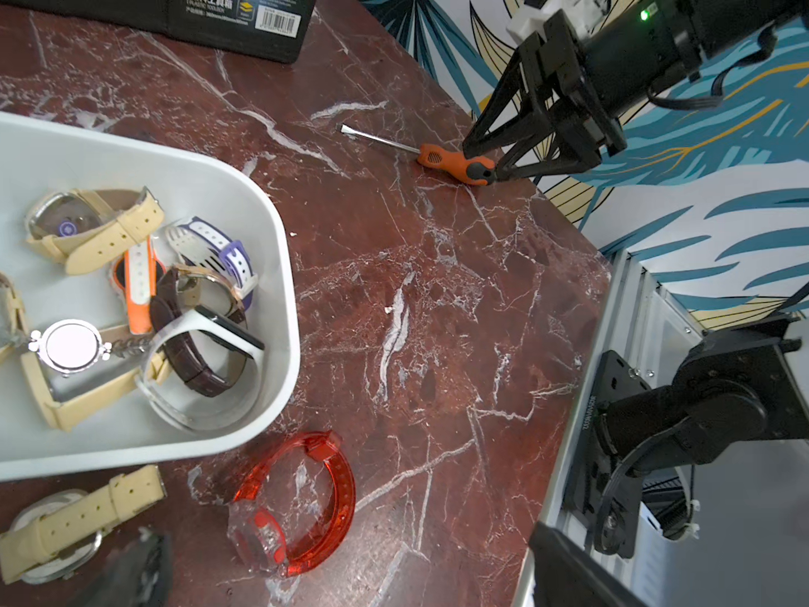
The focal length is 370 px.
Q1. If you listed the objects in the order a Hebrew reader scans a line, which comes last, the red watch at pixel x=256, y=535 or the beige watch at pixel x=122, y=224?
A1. the beige watch

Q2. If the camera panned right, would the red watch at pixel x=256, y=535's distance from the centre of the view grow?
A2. yes

